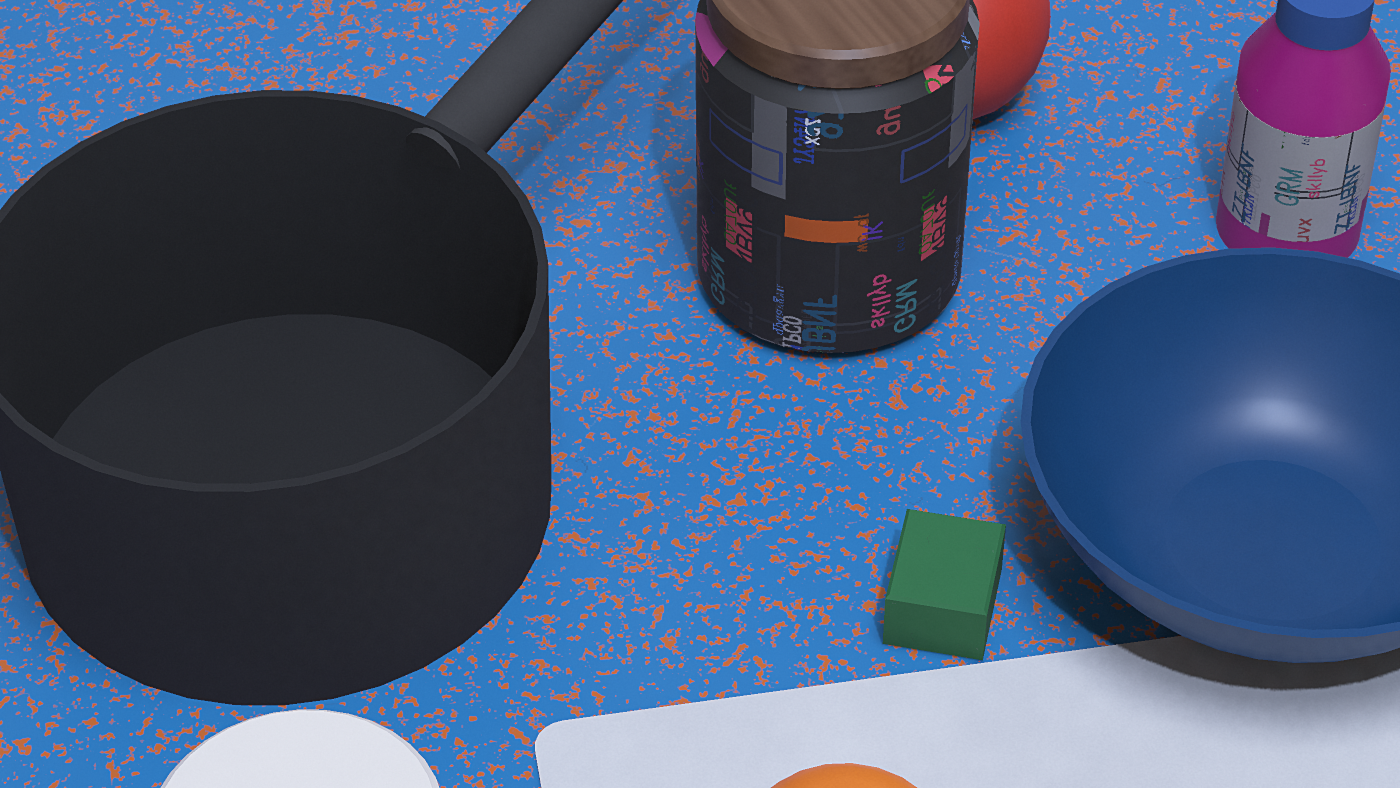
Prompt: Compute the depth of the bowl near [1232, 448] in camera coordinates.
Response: 101.0 cm

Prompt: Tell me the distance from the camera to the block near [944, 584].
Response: 95.0 cm

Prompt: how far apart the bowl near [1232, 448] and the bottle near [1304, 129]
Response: 10.7 cm

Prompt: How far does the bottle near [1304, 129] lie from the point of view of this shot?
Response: 103.1 cm

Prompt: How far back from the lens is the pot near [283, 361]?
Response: 104.3 cm

